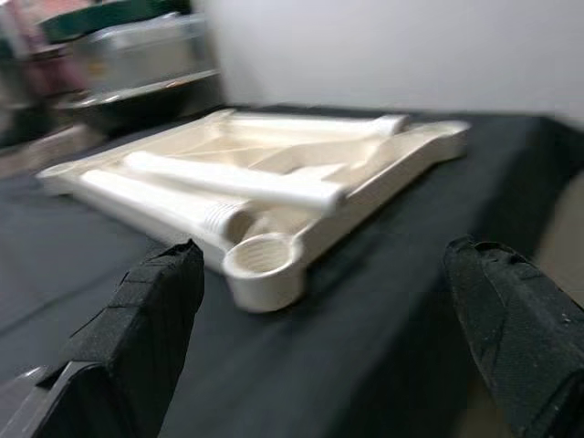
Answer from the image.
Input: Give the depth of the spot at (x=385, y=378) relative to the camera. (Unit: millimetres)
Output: It's roughly 213 mm from the lens.
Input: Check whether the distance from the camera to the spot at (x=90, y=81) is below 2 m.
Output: Yes
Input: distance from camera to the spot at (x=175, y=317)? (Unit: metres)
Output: Close to 0.083 m.
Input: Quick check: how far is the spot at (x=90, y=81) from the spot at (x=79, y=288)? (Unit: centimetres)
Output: Roughly 85.5 cm in a straight line.
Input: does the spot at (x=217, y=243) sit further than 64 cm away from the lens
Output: No
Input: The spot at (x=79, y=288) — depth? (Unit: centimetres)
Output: 34.4 cm from the camera.
